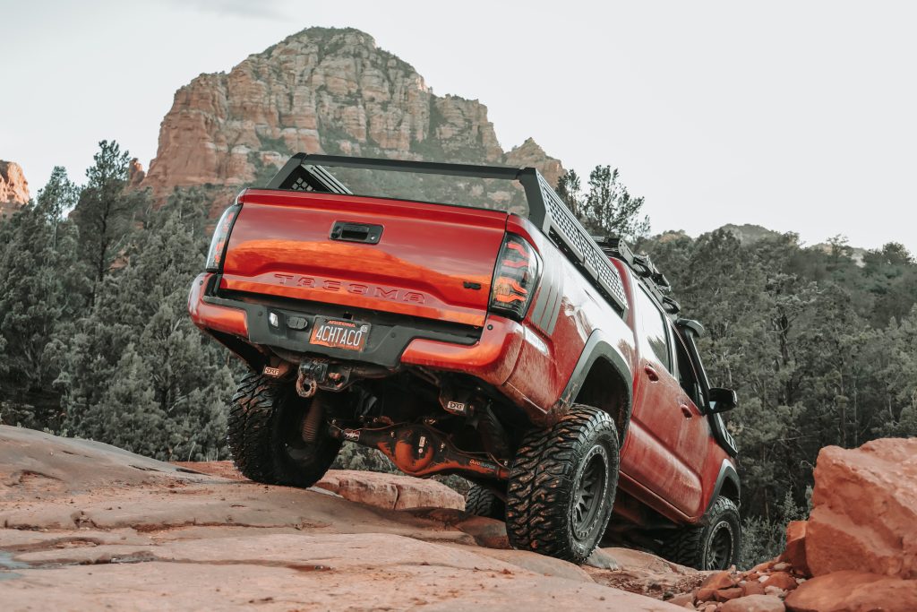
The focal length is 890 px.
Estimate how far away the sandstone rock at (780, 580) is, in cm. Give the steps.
Edges: (763, 584), (797, 584)
Actual size ≈ 14.3 cm
Apparent size = 797 − 763 = 34 px
Depth = focal length × actual size ÷ apparent size = 890 × 14.3 ÷ 34 = 374.3 cm
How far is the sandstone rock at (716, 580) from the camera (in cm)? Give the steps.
Edges: (700, 586), (734, 582)
Actual size ≈ 14.7 cm
Apparent size = √((734 − 700)² + (586 − 582)²) = 34 px
Depth = focal length × actual size ÷ apparent size = 890 × 14.7 ÷ 34 = 384.8 cm
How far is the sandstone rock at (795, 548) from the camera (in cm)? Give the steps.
Edges: (797, 520), (800, 575)
Actual size ≈ 23.8 cm
Apparent size = √((800 − 797)² + (575 − 520)²) = 55 px
Depth = focal length × actual size ÷ apparent size = 890 × 23.8 ÷ 55 = 385.1 cm
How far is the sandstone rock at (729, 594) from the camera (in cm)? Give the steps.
Edges: (716, 595), (743, 591)
Actual size ≈ 11.4 cm
Apparent size = √((743 − 716)² + (595 − 591)²) = 27 px
Depth = focal length × actual size ÷ apparent size = 890 × 11.4 ÷ 27 = 375.8 cm
